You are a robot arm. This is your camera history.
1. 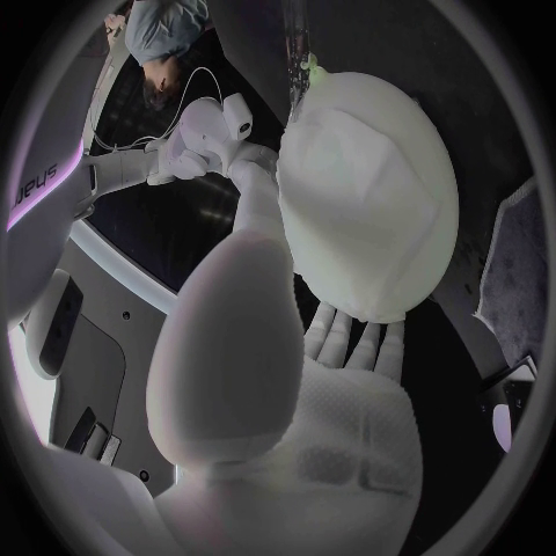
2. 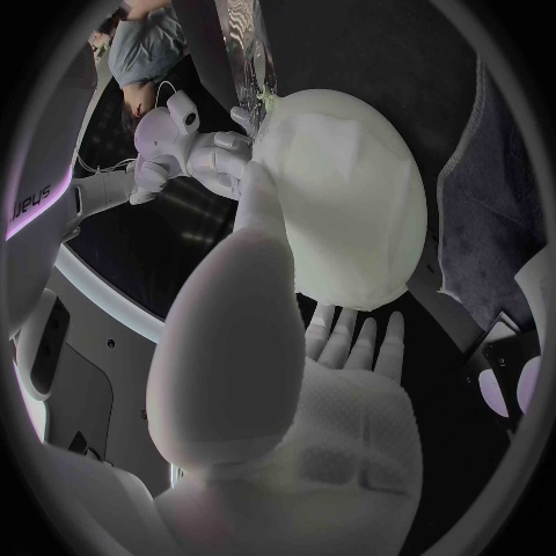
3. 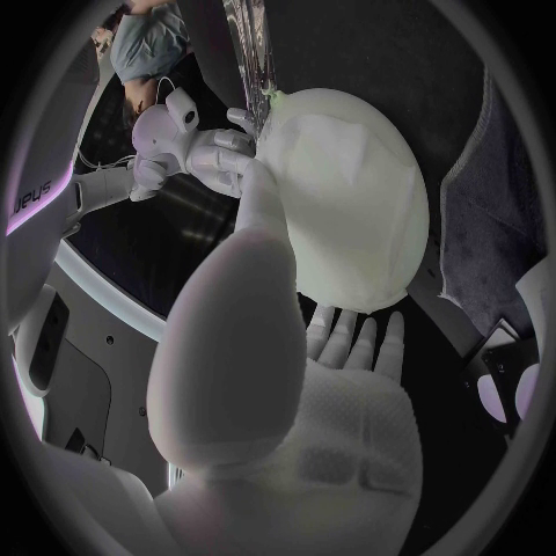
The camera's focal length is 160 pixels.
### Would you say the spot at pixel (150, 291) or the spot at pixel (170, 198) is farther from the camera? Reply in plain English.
It would be the spot at pixel (150, 291).

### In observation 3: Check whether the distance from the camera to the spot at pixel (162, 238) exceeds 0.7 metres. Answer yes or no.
Yes

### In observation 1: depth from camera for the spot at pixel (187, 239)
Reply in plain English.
Somewhere near 1.077 metres.

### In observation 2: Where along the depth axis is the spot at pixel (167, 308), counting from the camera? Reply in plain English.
The spot at pixel (167, 308) sits about 1.223 metres away.

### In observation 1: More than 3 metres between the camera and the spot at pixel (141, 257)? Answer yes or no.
No

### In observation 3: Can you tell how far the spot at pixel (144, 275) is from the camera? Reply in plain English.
The spot at pixel (144, 275) sits about 1.009 metres away.

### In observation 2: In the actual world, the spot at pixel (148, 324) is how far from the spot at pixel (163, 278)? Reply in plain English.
Close to 0.401 metres.

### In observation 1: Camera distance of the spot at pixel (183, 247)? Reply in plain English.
Looks like 1.109 metres.

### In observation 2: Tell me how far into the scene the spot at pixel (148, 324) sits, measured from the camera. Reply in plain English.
Its depth is about 1.095 metres.

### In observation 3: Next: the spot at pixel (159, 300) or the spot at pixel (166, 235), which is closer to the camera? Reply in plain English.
Closer: the spot at pixel (166, 235)

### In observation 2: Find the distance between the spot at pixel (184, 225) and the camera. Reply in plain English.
It's about 0.951 metres away.

